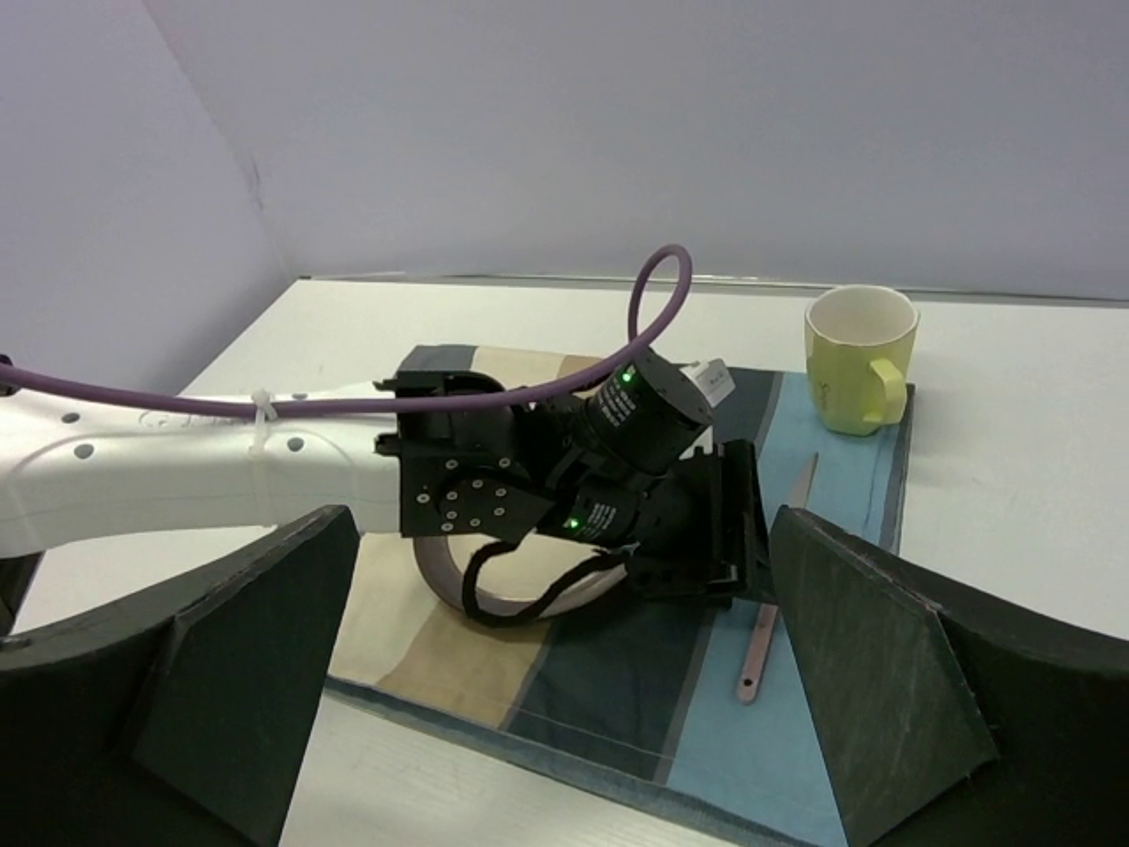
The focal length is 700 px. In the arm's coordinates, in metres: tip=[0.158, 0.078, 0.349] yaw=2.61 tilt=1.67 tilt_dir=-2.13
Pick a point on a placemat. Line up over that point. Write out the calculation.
Placemat: at (609, 697)
Spot straight below the gripper: below the image
Offset right in the image ≈ -0.048 m
Offset up in the image ≈ 0.125 m
Image right, in the arm's axes = (cos(yaw), sin(yaw)) = (cos(2.61), sin(2.61)) = (-0.862, 0.507)
Image up, in the arm's axes = (-sin(yaw), cos(yaw)) = (-0.507, -0.862)
Move = offset right × image right + offset up × image up = -0.048 × (-0.862, 0.507) + 0.125 × (-0.507, -0.862) = (-0.022, -0.132) m
Goal = tip + move = (0.158, 0.078) + (-0.022, -0.132) = (0.136, -0.054) m
Length of the move = √((-0.022)² + (-0.132)²) = 0.134 m
Lined up before moving (within 0.02 m)? 0.134 ≥ 0.02, so no
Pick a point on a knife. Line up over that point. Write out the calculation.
Knife: at (766, 618)
Spot straight below the gripper: below the image
Offset right in the image ≈ 0.068 m
Offset up in the image ≈ 0.171 m
Image right, in the arm's axes = (cos(yaw), sin(yaw)) = (cos(2.61), sin(2.61)) = (-0.862, 0.507)
Image up, in the arm's axes = (-sin(yaw), cos(yaw)) = (-0.507, -0.862)
Move = offset right × image right + offset up × image up = 0.068 × (-0.862, 0.507) + 0.171 × (-0.507, -0.862) = (-0.145, -0.113) m
Goal = tip + move = (0.158, 0.078) + (-0.145, -0.113) = (0.013, -0.035) m
Length of the move = √((-0.145)² + (-0.113)²) = 0.184 m
Lined up before moving (within 0.02 m)? 0.184 ≥ 0.02, so no
